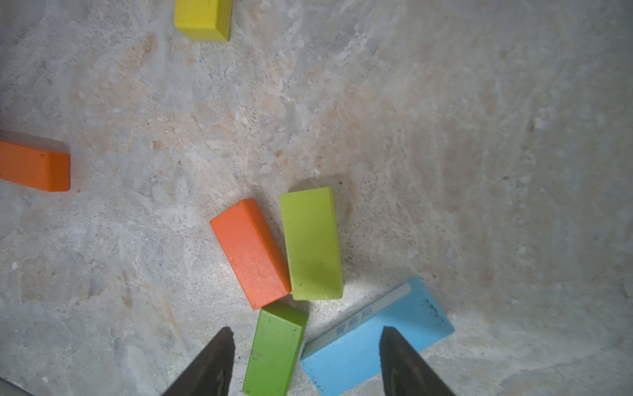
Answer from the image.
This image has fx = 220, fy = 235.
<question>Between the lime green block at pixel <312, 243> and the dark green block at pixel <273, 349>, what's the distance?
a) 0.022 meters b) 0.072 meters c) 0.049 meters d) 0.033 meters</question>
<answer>b</answer>
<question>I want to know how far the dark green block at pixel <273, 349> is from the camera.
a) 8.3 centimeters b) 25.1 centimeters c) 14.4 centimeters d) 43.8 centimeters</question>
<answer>c</answer>
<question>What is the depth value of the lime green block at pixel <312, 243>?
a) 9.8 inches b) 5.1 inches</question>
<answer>b</answer>
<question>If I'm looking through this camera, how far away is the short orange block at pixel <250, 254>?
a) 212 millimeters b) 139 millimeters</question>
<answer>b</answer>
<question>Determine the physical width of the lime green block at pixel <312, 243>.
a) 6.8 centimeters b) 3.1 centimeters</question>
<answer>b</answer>
